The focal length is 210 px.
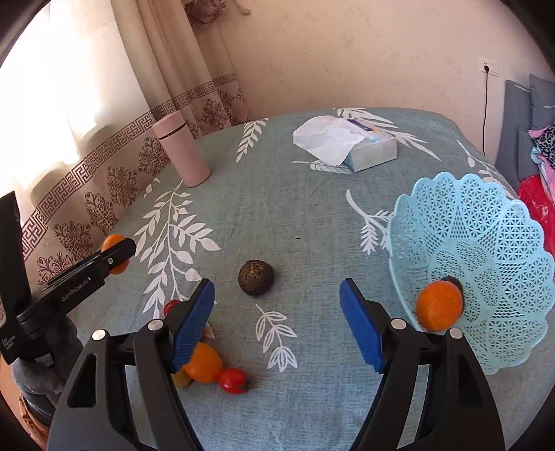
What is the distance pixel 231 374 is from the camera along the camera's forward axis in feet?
0.489

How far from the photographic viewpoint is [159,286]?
0.263 meters

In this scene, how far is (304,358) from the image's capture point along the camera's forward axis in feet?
0.537

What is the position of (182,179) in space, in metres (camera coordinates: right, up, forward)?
(-0.221, 0.114, 0.468)

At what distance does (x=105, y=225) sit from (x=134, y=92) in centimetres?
39.2

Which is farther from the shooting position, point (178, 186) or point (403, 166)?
point (178, 186)

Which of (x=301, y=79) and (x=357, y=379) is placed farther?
(x=301, y=79)

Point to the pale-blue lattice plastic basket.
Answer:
(486, 250)

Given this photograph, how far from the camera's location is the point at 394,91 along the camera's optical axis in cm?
82.9

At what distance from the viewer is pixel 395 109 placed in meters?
0.391

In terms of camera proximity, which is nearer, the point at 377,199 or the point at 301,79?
the point at 377,199

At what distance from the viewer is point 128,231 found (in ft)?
1.194

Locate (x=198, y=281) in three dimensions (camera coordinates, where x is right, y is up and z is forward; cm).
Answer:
(-9.8, -6.9, 25.4)

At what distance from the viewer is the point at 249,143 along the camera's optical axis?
1.531 feet

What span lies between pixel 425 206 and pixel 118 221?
0.577 meters

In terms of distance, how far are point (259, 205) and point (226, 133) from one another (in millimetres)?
329

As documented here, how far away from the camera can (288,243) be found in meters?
0.258

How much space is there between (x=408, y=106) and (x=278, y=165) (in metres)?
1.028
